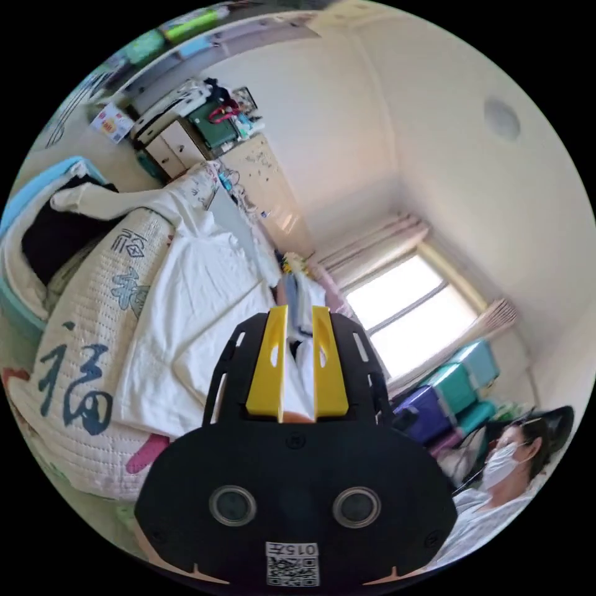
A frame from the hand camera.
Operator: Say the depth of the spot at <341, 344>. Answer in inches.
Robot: It's 3.5 in away.
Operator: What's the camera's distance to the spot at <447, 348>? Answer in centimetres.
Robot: Roughly 127.9 cm from the viewpoint.
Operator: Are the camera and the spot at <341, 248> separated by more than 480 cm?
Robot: no
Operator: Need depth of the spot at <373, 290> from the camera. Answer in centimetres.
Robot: It's roughly 228.6 cm from the lens.
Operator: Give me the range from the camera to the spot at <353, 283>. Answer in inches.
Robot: I'd say 93.1 in.
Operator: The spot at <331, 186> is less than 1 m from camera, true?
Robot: no
